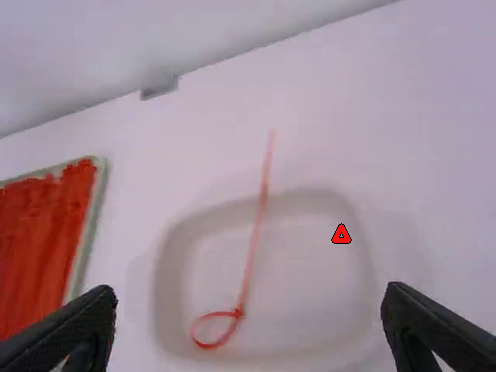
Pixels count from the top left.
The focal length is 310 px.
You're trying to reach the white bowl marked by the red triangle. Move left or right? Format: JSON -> {"answer": "right"}
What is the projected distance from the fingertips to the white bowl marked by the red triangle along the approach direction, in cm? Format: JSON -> {"answer_cm": 14.7}
